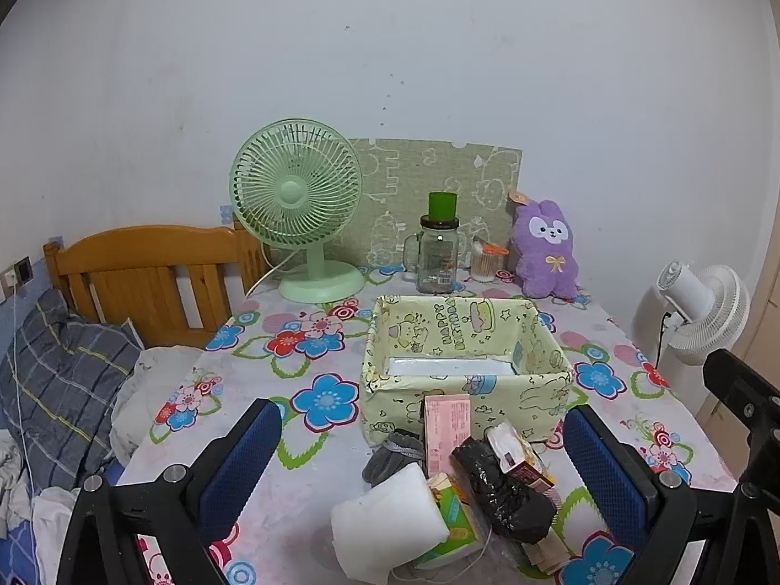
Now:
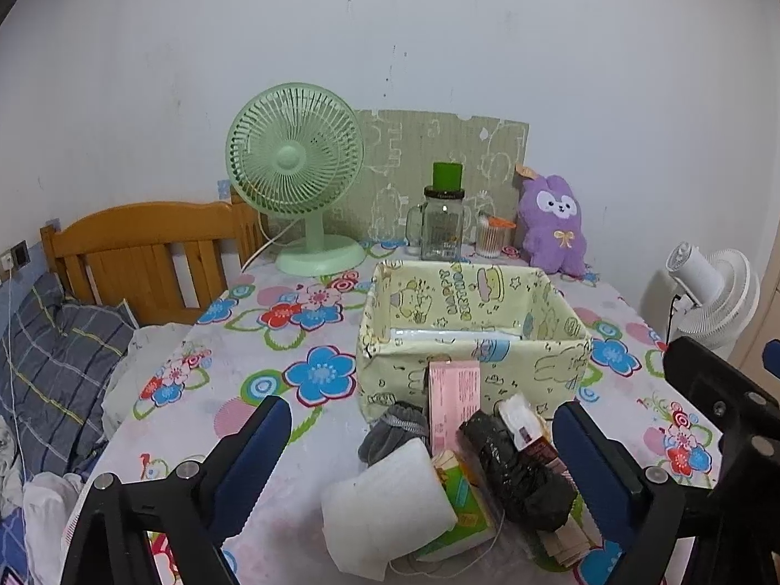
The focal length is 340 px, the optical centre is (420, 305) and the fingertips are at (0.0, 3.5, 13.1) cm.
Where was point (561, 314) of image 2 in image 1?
[547, 346]
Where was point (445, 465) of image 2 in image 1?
[439, 486]
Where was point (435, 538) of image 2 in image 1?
[430, 549]
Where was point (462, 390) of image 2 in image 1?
[455, 419]
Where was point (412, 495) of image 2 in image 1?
[411, 512]
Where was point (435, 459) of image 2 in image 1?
[430, 480]
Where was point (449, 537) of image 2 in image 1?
[443, 548]
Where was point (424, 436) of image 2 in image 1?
[421, 460]
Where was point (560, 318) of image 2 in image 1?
[545, 350]
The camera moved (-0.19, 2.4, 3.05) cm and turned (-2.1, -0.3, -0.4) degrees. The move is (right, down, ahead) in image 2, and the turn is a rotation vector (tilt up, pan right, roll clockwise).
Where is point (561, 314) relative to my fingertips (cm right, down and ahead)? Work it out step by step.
Match in image 1: (547, 346)
Lens distortion: too large to triangulate
Estimated depth ≈ 31.8 cm
Right of the camera ≈ 14.0 cm
Down from the camera ≈ 0.9 cm
From the fingertips = (right, down, depth) − fingertips = (14.0, 0.9, 31.8) − (0.0, 3.5, 13.1) = (14.0, -2.6, 18.7) cm
Between the fingers? no
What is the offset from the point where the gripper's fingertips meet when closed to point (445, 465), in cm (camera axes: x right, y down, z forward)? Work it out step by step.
Match in image 1: (439, 486)
Lens distortion: too large to triangulate
Estimated depth ≈ 22.3 cm
Right of the camera ≈ 1.8 cm
Down from the camera ≈ 11.4 cm
From the fingertips = (right, down, depth) − fingertips = (1.8, 11.4, 22.3) − (0.0, 3.5, 13.1) = (1.8, 7.9, 9.2) cm
Between the fingers? no
